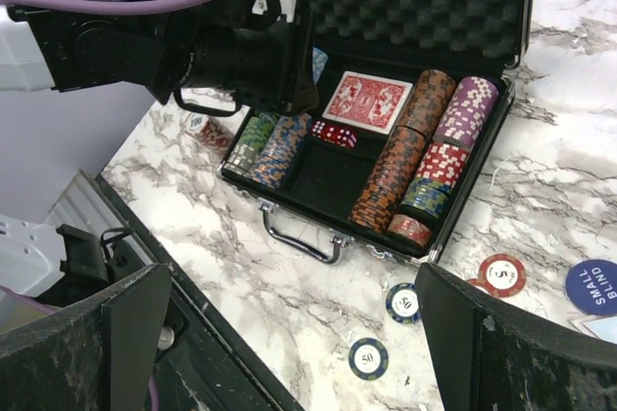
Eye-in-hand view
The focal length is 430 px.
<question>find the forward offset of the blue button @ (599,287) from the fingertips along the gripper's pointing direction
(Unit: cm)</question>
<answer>10</answer>
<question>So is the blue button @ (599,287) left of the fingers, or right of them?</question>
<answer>right</answer>
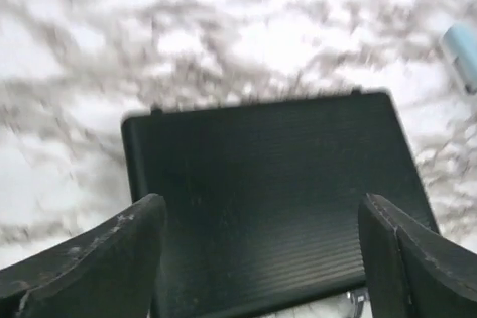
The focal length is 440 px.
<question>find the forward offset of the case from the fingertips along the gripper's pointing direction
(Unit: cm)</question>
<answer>18</answer>
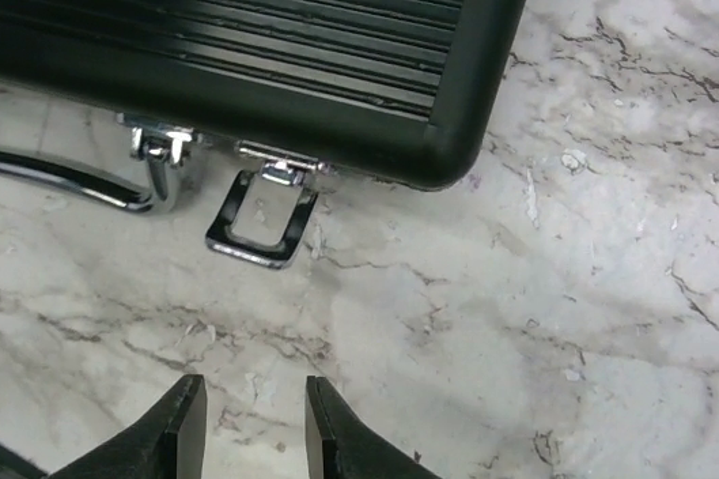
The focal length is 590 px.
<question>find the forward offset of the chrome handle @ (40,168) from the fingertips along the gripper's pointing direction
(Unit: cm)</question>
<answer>11</answer>
